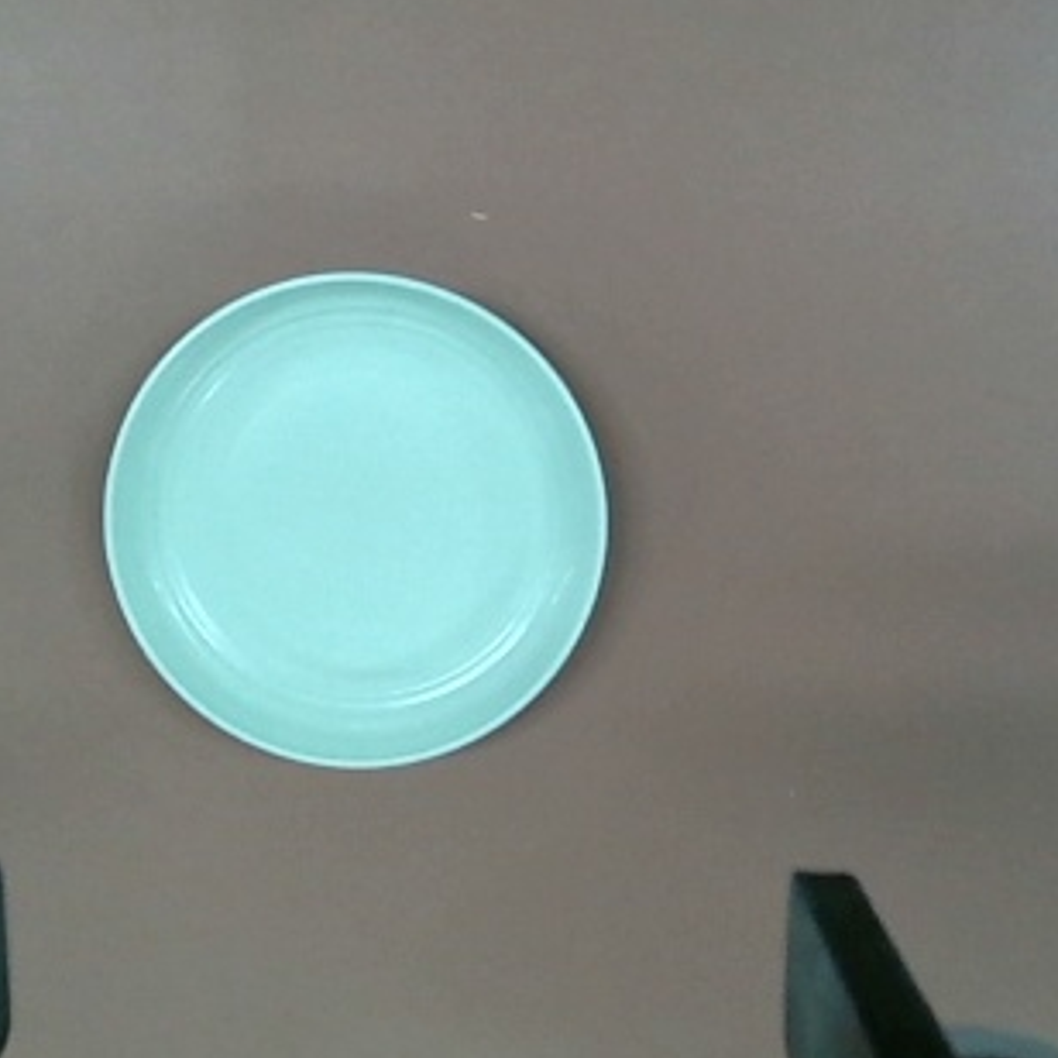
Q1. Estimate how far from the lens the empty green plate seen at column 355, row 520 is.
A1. 54.3 cm.

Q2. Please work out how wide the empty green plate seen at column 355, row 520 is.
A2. 20.0 cm.

